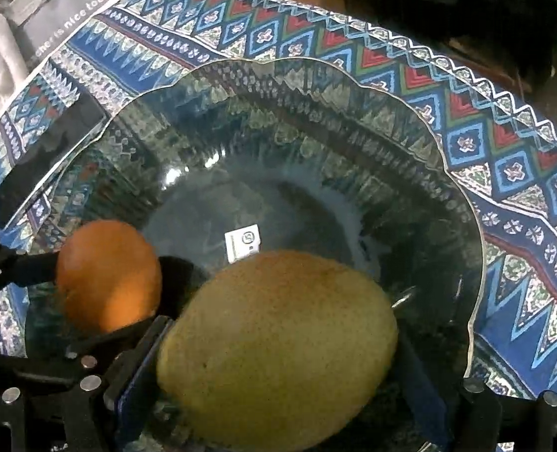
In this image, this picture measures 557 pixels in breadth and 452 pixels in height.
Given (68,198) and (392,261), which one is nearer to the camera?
(392,261)

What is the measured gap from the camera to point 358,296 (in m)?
0.089

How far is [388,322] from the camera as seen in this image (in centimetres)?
9.0

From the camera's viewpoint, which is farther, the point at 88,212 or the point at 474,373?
the point at 88,212

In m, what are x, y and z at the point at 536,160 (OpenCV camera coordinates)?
(0.162, -0.044, 0.140)

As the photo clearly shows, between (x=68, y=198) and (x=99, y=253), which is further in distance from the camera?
(x=68, y=198)

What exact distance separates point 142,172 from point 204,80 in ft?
0.266

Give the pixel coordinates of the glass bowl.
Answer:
[459,197]

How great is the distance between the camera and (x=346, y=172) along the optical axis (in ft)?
0.582

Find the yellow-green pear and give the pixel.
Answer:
[277,352]

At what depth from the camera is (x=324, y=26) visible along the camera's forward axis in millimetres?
207

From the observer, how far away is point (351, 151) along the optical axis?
0.182m

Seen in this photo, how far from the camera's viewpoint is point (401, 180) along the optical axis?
0.167m

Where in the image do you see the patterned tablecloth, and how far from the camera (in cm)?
(543,197), 12.2 cm

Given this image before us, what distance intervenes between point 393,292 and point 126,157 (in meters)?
0.192

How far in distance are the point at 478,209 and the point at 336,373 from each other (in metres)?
0.129

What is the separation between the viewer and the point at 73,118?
24.9 cm

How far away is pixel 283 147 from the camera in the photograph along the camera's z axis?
0.634 feet

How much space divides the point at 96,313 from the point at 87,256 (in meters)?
0.029

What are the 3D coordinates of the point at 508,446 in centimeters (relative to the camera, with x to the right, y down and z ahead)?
(12.1, 11.4, 9.4)
